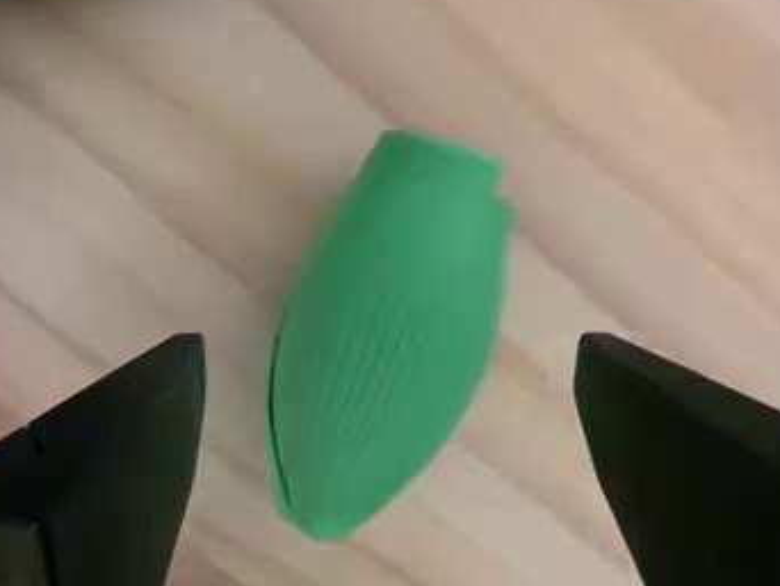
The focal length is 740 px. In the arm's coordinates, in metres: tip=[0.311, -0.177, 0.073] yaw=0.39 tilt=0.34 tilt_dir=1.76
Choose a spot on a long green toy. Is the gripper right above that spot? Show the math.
Long green toy: at (386, 363)
Going straight down, the gripper lands at: (374, 324)
Gap right in the image ≈ 0.002 m
Gap up in the image ≈ -0.007 m
Image right, in the arm's axes = (cos(yaw), sin(yaw)) = (cos(0.39), sin(0.39)) = (0.925, 0.380)
Image up, in the arm's axes = (-sin(yaw), cos(yaw)) = (-0.380, 0.925)
Move = gap right * image right + gap up * image up = 0.002 * (0.925, 0.380) + (-0.007) * (-0.380, 0.925) = (0.005, -0.006) m
Target = tip + move = (0.311, -0.177) + (0.005, -0.006) = (0.316, -0.183) m
Length of the move = sqrt(0.005^2 + (-0.006)^2) = 0.008 m
Lined up (within 0.02 m)? 0.008 < 0.02, so yes
